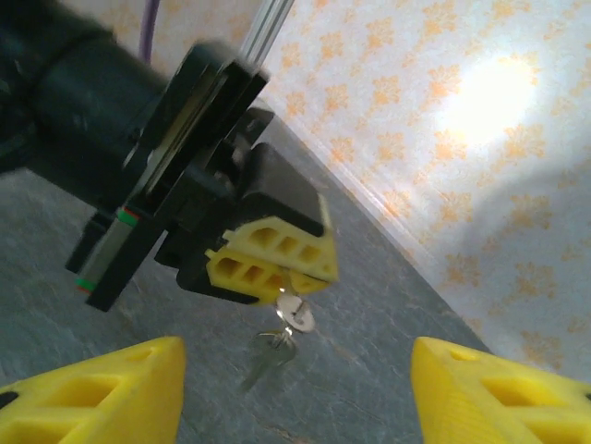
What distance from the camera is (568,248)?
46.1 centimetres

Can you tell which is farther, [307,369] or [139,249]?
[307,369]

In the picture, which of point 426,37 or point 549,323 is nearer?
point 549,323

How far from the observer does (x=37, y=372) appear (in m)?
0.204

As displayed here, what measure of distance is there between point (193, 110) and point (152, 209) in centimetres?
3.6

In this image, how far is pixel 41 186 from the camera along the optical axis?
0.297 metres

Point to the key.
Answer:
(268, 359)

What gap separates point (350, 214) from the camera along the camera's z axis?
0.565 metres

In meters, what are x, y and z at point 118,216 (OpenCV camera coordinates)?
(-0.060, -0.001, 0.119)

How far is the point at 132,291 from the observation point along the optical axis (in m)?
0.272

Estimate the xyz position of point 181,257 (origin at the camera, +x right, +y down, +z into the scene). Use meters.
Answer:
(-0.044, 0.014, 0.135)

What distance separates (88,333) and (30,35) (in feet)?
0.622

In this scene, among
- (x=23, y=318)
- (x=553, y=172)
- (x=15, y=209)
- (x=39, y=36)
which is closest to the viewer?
(x=39, y=36)

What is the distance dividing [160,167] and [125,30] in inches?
23.10

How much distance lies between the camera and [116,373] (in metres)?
0.071

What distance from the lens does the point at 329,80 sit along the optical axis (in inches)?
25.92

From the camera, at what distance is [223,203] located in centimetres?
12.0

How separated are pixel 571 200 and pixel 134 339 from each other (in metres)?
0.515
